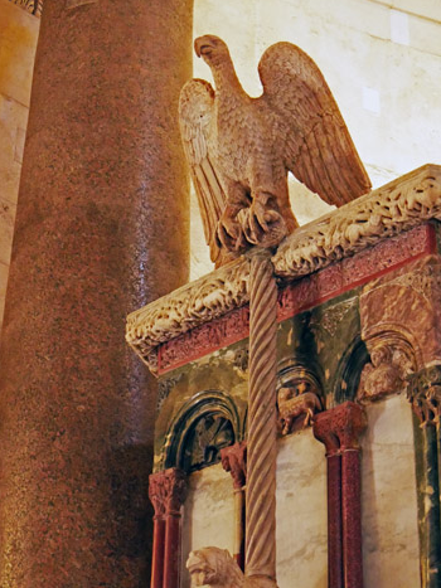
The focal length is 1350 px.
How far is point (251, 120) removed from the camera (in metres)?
4.46

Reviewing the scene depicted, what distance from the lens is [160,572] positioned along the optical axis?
4314 mm

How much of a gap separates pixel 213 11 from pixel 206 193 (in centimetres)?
318

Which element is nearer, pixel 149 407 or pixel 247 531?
pixel 247 531

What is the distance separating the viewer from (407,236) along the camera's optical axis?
3.82 meters

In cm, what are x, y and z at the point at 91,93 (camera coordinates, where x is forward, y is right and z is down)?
(556, -53, -82)

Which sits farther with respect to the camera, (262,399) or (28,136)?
(28,136)

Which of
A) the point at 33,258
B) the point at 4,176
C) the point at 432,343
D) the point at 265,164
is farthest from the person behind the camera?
the point at 4,176

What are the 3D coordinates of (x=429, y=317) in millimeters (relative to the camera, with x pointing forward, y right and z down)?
(3631, 562, 65)

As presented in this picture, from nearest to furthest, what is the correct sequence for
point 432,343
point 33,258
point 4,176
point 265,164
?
1. point 432,343
2. point 265,164
3. point 33,258
4. point 4,176

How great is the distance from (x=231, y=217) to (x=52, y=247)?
115 cm

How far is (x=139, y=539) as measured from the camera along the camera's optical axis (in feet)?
15.6

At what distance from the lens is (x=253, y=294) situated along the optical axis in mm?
4111

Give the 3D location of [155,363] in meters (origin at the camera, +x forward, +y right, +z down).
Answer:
(4.70, -0.23, 0.24)

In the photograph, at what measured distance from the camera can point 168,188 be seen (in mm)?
5474

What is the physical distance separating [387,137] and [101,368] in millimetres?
3508

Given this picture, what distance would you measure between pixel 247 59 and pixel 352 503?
4.36m

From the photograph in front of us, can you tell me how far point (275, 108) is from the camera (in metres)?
4.55

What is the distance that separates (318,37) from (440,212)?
445 centimetres

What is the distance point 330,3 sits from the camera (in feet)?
26.7

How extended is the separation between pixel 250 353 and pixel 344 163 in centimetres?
93

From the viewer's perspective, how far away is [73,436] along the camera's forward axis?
482 cm

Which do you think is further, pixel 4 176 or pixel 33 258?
pixel 4 176
